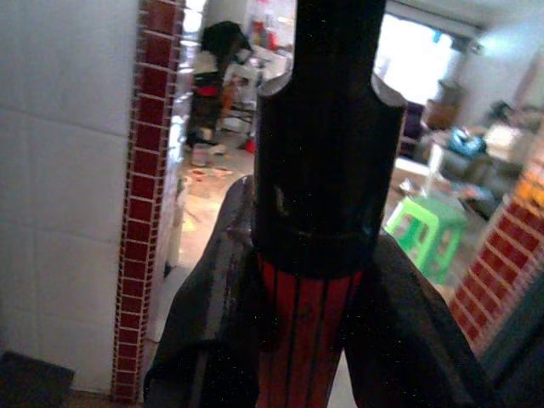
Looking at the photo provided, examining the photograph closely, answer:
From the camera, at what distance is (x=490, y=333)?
2.991 feet

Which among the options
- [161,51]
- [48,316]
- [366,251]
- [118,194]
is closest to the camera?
[366,251]

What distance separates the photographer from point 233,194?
0.084 metres

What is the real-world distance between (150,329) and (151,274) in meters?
0.206

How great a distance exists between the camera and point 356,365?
6.3cm

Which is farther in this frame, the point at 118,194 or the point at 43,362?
the point at 43,362

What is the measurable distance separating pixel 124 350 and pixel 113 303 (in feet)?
0.454

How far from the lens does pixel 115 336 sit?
83.2 cm

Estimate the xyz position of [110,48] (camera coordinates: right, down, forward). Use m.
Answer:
(-0.270, -0.253, 0.578)

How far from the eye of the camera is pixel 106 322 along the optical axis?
0.820m

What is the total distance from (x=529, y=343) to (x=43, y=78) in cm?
124.1

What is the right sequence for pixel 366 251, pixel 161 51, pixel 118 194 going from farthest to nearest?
pixel 118 194, pixel 161 51, pixel 366 251

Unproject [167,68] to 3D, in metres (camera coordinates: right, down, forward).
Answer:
(-0.179, -0.224, 0.590)

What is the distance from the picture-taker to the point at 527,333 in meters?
0.887

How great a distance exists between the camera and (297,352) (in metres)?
0.071

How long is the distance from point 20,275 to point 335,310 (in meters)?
0.918

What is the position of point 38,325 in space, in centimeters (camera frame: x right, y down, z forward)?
(-55.9, 30.1, 82.6)

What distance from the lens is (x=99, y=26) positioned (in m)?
0.565

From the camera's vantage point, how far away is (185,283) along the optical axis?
63 mm

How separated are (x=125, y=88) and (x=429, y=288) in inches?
25.54

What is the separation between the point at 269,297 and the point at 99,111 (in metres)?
0.660

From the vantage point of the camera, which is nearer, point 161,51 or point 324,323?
point 324,323

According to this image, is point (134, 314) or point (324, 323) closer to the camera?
point (324, 323)
